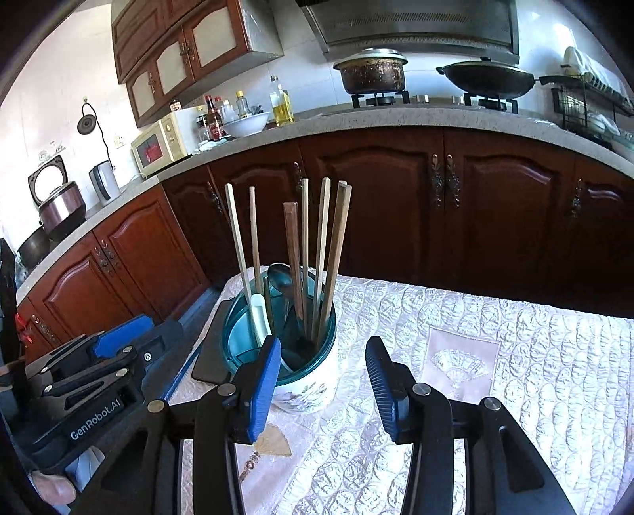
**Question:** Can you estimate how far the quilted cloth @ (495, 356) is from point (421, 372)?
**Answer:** 10.1 cm

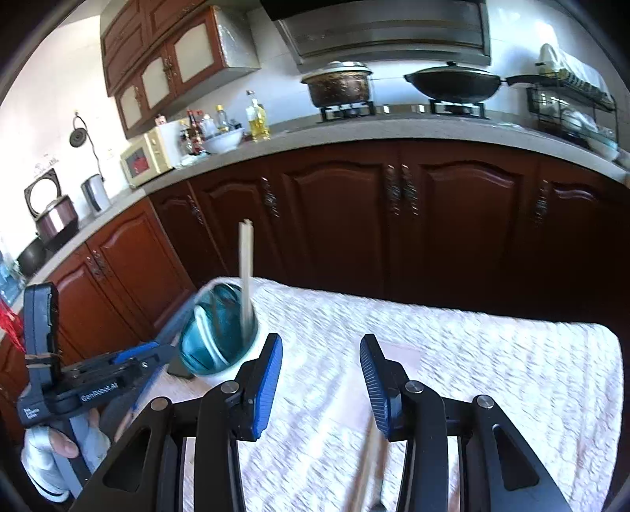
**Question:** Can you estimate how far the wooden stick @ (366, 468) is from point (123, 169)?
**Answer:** 192.8 cm

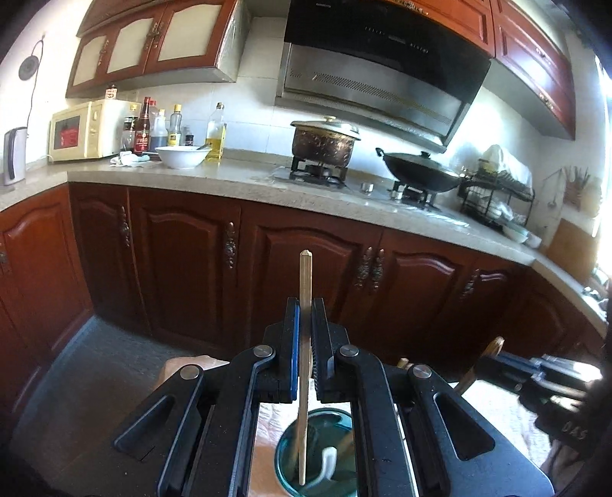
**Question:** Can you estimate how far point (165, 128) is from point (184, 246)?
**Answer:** 61.1 cm

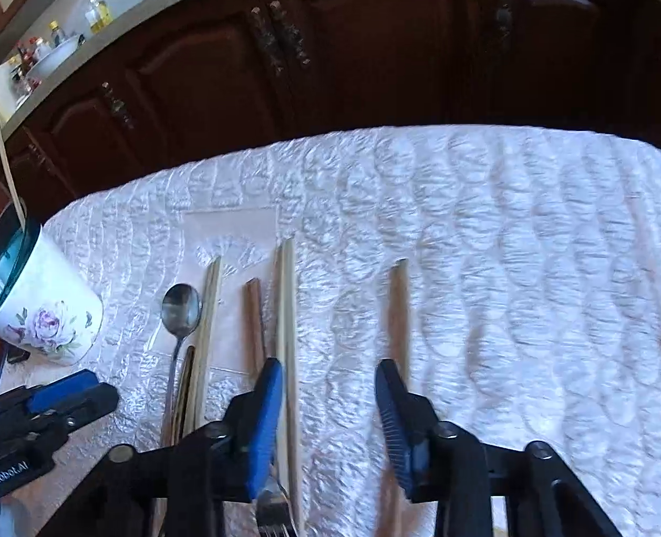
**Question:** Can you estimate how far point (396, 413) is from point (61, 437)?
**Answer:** 16.6 cm

